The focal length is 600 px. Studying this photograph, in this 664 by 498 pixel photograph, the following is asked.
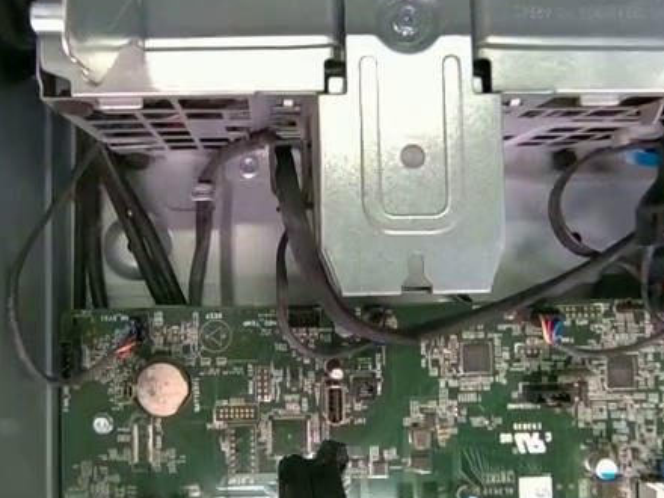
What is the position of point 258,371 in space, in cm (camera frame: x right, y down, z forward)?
(-2.9, 4.8, 23.4)

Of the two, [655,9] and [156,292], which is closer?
[655,9]

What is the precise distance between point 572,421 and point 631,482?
3.4cm

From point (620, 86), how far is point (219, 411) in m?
0.17

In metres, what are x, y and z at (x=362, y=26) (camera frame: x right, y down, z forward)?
(0.008, -0.059, 0.157)

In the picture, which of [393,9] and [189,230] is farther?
[189,230]

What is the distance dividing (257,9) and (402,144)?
0.05 metres

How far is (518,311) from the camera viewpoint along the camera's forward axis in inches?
9.72

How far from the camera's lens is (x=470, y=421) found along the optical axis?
0.24m

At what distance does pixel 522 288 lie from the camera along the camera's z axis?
0.856ft

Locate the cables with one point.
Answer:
[308, 266]

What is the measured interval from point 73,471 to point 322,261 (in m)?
0.14

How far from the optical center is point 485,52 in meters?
0.16

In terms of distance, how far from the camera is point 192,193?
244 millimetres

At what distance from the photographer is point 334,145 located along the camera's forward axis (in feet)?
0.51

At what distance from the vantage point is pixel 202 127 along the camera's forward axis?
0.646 feet

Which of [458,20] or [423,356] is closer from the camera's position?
[458,20]

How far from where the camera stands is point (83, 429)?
0.741ft
